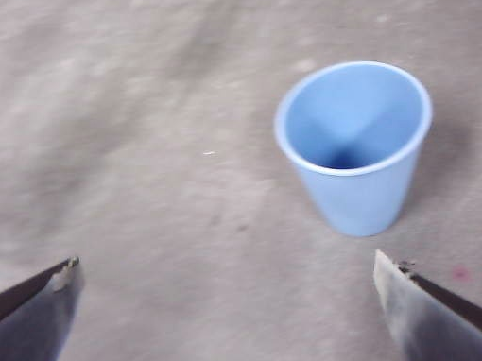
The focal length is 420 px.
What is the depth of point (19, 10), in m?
0.662
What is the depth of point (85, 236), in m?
0.387
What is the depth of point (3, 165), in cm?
47.2
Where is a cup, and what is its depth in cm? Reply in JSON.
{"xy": [353, 146], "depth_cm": 31.7}
